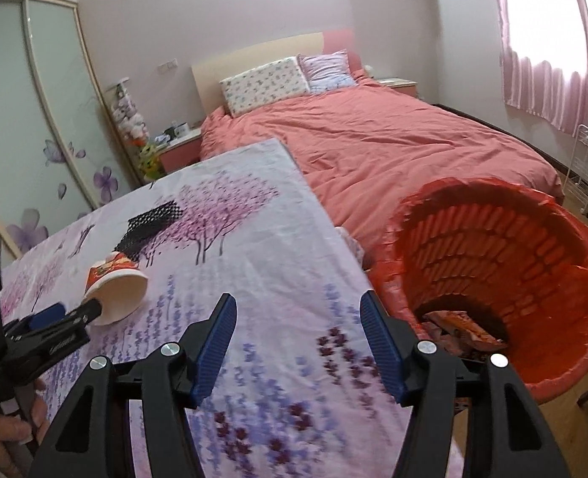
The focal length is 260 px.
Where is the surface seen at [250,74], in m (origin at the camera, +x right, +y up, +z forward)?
(-0.360, 1.310, 1.768)

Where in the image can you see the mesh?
(152, 223)

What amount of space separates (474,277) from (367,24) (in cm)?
263.6

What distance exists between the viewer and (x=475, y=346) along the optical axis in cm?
30.6

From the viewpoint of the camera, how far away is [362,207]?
2.187 ft

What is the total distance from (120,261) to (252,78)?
201.7 cm

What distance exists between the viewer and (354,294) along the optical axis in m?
0.189

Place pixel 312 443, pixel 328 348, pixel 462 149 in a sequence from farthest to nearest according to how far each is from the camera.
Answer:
pixel 462 149 → pixel 328 348 → pixel 312 443

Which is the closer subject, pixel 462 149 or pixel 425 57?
pixel 462 149

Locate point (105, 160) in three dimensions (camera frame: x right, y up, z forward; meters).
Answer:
(-1.540, 0.623, 1.637)

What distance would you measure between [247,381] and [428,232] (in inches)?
10.88

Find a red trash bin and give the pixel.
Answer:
(554, 253)

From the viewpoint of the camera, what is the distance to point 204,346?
80 mm

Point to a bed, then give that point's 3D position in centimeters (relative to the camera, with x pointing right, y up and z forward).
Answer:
[385,143], at (37.5, 39.2, 97.7)

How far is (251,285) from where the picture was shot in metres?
0.222

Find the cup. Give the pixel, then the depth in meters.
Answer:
[116, 291], 0.210 meters

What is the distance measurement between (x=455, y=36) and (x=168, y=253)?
10.349 feet

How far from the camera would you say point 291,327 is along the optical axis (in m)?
0.182

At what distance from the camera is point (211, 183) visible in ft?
1.314

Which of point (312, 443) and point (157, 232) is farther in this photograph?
point (157, 232)

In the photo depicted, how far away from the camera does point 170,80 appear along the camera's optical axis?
1770 millimetres
